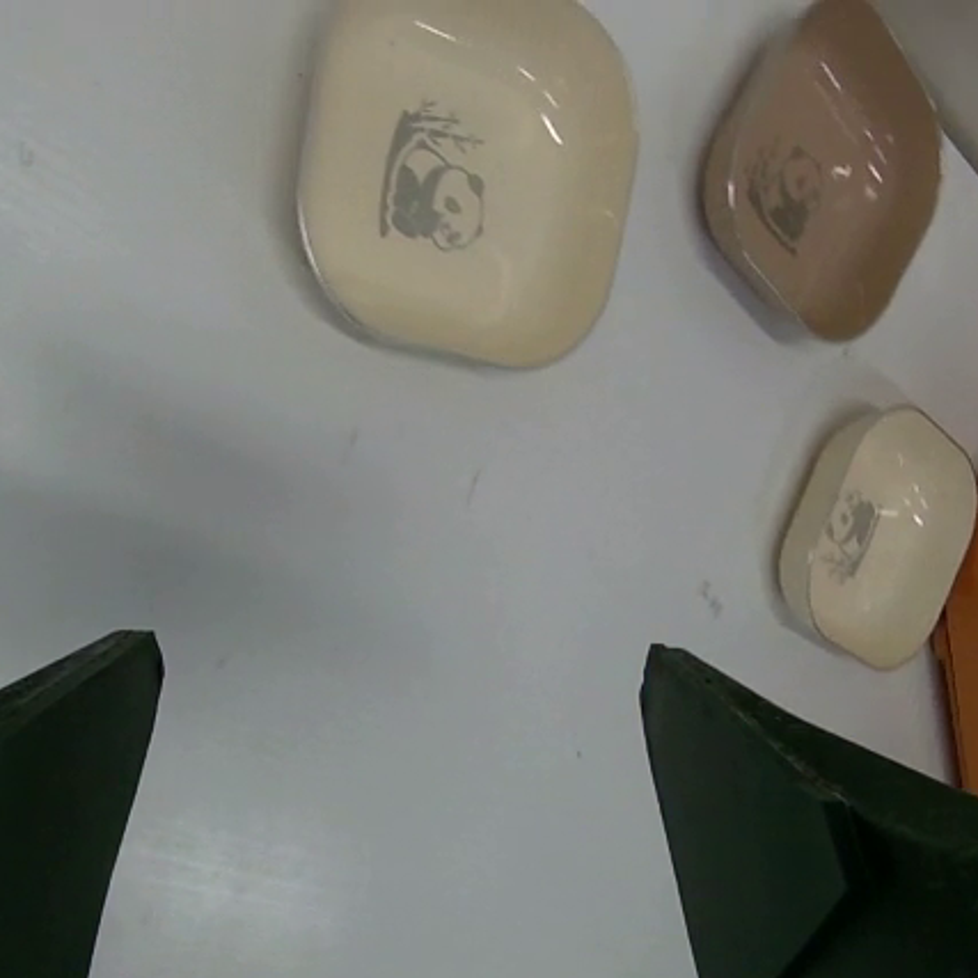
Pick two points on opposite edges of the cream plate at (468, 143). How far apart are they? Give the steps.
True span ≈ 13.7 cm
Edges: (306, 145), (629, 198)
Span in the image = √((629 - 306)² + (198 - 145)²) = 327 px
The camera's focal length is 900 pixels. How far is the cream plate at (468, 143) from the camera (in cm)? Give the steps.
Depth = focal length × true span / span in the image = 900 × 13.7 / 327 = 37.7 cm
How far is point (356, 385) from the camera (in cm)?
36.9
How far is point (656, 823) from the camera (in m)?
0.514
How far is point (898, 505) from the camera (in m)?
0.569
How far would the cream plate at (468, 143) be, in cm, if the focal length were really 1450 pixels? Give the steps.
Depth = focal length × true span / span in the image = 1450 × 13.7 / 327 = 60.7 cm
